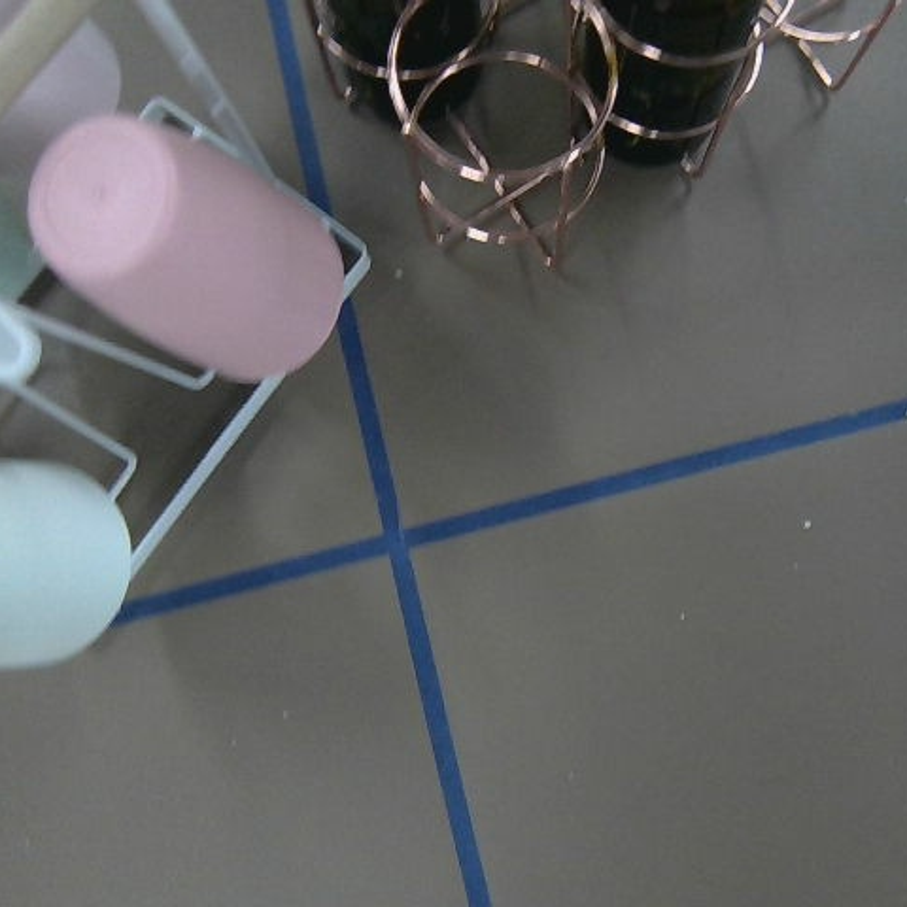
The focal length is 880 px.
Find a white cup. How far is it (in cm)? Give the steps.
Pixel: (40, 543)
Endpoints: (40, 463), (40, 664)
Span in the image = 664 − 463 = 201 px
Actual span ≈ 7.1 cm
Distance from the camera = focal length × actual span ÷ span in the image = 880 × 7.1 ÷ 201 = 31.1 cm
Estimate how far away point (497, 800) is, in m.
0.408
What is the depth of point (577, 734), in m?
0.414
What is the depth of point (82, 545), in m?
0.308
